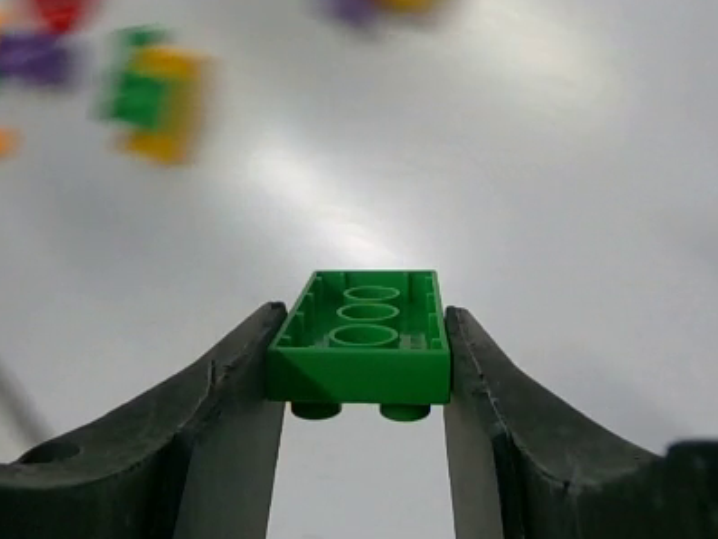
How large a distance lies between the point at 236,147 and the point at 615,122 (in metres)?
0.205

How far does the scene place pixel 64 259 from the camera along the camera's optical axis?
45.9 cm

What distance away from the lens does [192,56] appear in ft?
1.347

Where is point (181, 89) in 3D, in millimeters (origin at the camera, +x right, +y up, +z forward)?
(-101, 103, 405)

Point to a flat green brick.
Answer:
[360,319]

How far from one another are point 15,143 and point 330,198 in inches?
9.14

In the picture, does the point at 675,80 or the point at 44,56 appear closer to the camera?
the point at 675,80

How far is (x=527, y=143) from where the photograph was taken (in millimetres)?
337

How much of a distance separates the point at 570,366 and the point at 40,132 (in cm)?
35.6

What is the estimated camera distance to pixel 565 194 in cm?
33.2

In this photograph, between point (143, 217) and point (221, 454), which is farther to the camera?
point (143, 217)

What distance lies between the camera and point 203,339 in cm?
41.9

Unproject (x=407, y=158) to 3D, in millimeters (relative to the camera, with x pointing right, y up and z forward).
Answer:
(25, 57, 362)

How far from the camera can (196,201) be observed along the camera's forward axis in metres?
0.416

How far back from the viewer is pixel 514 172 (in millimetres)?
341

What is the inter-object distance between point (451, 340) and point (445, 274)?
23.7 cm

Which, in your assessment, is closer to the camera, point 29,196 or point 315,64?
point 315,64

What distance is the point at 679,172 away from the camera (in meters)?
0.311
